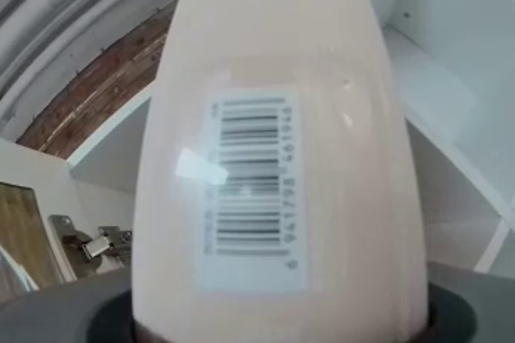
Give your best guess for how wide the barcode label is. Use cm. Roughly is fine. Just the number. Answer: 3
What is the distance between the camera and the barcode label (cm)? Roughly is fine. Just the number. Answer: 7
